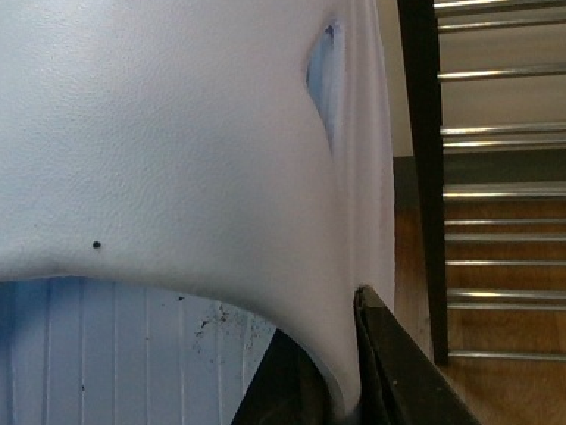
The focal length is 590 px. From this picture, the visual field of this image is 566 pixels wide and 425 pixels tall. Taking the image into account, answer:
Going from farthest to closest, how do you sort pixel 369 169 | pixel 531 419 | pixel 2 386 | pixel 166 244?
pixel 531 419 → pixel 2 386 → pixel 369 169 → pixel 166 244

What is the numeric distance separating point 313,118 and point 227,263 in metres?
0.029

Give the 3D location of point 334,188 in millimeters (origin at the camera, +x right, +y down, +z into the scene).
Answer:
(7, -3, 86)

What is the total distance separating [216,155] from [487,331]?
26.88 inches

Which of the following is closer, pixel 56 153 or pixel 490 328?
pixel 56 153

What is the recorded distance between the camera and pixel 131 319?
136mm

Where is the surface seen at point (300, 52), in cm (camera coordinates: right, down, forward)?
(0.3, -2.5, 9.1)

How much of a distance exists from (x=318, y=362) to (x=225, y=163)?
0.027 metres

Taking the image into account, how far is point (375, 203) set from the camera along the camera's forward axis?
3.99 inches

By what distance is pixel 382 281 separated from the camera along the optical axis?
0.101 meters

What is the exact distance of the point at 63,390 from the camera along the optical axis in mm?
129

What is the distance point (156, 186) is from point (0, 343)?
77mm

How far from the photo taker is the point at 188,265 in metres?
0.067

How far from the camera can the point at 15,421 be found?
12.6 cm

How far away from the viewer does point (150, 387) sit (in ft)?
0.427

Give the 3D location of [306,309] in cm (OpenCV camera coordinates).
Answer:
(0.3, 1.2, 7.3)

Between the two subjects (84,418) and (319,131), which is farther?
(84,418)

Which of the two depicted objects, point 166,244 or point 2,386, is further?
point 2,386

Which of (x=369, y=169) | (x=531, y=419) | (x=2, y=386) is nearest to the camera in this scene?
(x=369, y=169)

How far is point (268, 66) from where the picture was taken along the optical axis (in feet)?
0.281

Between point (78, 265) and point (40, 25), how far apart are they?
46 millimetres

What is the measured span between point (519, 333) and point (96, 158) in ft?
2.289

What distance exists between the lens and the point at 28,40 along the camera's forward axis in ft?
0.296
